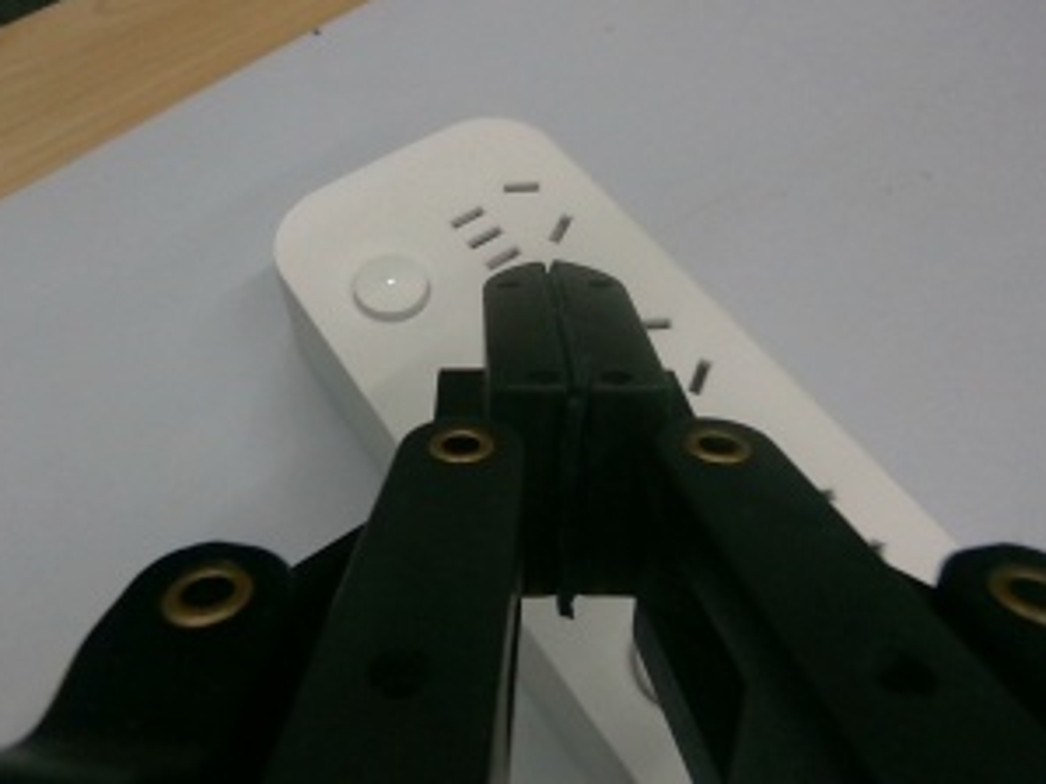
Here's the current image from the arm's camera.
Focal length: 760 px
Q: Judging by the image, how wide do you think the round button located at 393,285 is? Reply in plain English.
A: For the round button located at 393,285, the width is 1.4 cm.
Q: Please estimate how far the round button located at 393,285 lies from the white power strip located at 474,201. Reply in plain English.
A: Taking depth into account, the round button located at 393,285 and the white power strip located at 474,201 are 2.8 cm apart.
